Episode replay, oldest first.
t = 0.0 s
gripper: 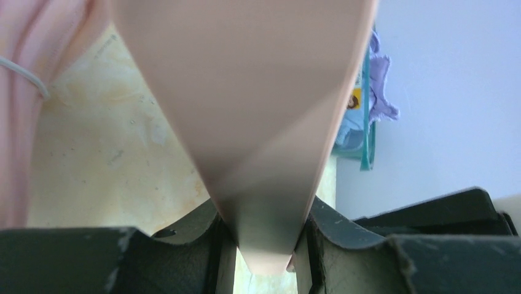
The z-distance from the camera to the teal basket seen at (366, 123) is 504 millimetres.
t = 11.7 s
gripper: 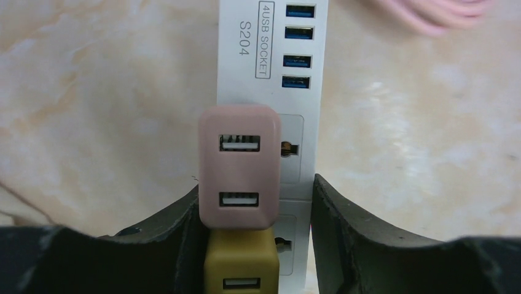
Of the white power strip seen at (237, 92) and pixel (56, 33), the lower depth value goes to the white power strip seen at (237, 92).
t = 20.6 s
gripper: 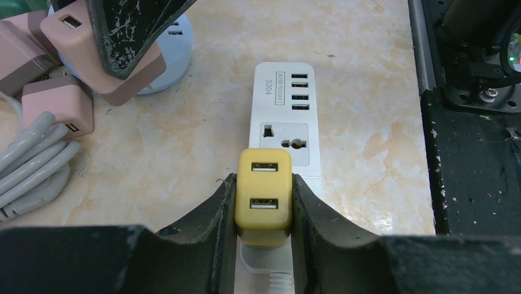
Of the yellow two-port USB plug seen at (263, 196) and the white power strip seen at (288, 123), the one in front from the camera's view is the yellow two-port USB plug.
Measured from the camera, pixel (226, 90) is 243 millimetres away.
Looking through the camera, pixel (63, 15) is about 117 millimetres away.
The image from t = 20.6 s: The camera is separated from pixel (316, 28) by 289 millimetres.
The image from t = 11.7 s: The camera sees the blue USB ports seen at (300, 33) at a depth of 119 millimetres.
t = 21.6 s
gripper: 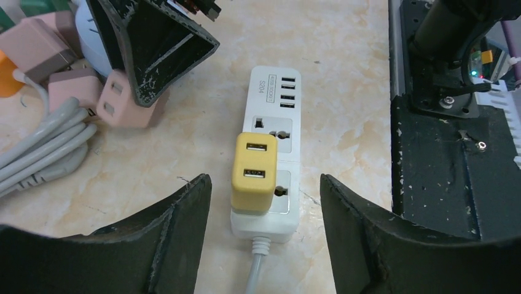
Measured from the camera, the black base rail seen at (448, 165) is 248 millimetres away.
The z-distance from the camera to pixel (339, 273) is 110 millimetres.
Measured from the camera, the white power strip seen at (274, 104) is 235 millimetres away.
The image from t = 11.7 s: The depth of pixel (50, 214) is 186 millimetres.
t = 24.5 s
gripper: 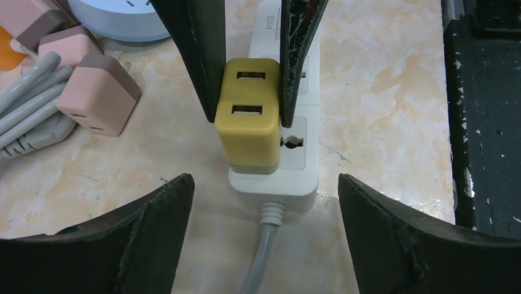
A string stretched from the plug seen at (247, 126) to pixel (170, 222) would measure 54 millimetres.
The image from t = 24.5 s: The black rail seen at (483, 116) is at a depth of 174 millimetres.
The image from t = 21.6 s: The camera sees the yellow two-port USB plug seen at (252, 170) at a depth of 155 millimetres.
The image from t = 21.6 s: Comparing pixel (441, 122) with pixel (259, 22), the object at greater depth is pixel (259, 22).
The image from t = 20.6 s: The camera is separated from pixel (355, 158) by 213 millimetres.
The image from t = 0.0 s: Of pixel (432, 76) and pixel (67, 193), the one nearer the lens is pixel (67, 193).
